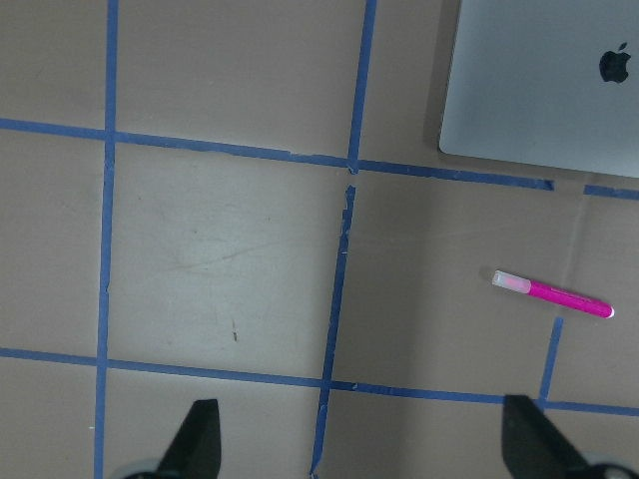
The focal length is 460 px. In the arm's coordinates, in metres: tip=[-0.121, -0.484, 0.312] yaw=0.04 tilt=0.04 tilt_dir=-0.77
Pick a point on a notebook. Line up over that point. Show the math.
Notebook: pixel (542, 92)
Going straight down, the gripper lands at: (328, 252)
Gap right in the image ≈ 0.209 m
Gap up in the image ≈ 0.155 m
Image right, in the arm's axes = (cos(yaw), sin(yaw)) = (cos(0.04), sin(0.04)) = (0.999, 0.040)
Image up, in the arm's axes = (-sin(yaw), cos(yaw)) = (-0.040, 0.999)
Move = gap right × image right + gap up × image up = 0.209 × (0.999, 0.040) + 0.155 × (-0.040, 0.999) = (0.203, 0.163) m
Goal = tip + move = (-0.121, -0.484) + (0.203, 0.163) = (0.082, -0.321) m
Distance to move = √(0.203² + 0.163²) = 0.260 m
Lined up before moving (within 0.02 m)? 0.260 ≥ 0.02, so no
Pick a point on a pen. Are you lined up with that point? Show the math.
Pen: pixel (593, 306)
Going straight down, the gripper lands at: (328, 252)
Gap right in the image ≈ 0.279 m
Gap up in the image ≈ -0.063 m
Image right, in the arm's axes = (cos(yaw), sin(yaw)) = (cos(0.04), sin(0.04)) = (0.999, 0.040)
Image up, in the arm's axes = (-sin(yaw), cos(yaw)) = (-0.040, 0.999)
Move = gap right × image right + gap up × image up = 0.279 × (0.999, 0.040) + (-0.063) × (-0.040, 0.999) = (0.281, -0.052) m
Goal = tip + move = (-0.121, -0.484) + (0.281, -0.052) = (0.160, -0.536) m
Distance to move = √(0.281² + (-0.052)²) = 0.286 m
Lined up (within 0.02 m)? 0.286 ≥ 0.02, so no
